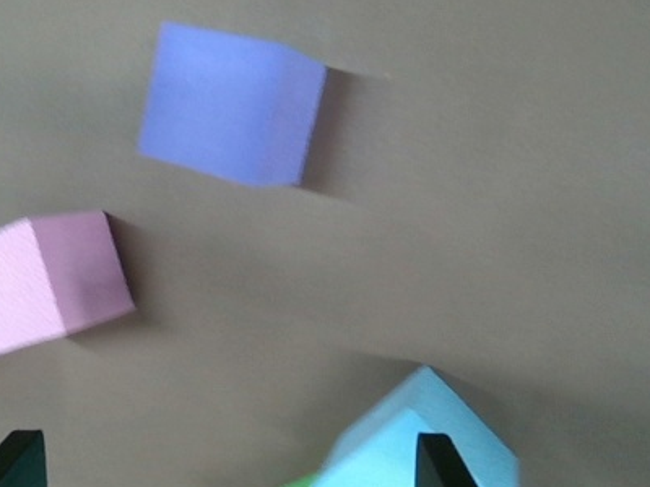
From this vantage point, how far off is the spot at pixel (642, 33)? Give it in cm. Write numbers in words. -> twenty-seven centimetres
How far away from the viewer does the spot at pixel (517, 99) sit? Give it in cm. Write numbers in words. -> twenty-nine centimetres
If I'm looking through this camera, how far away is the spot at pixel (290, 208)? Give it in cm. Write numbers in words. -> thirty-three centimetres
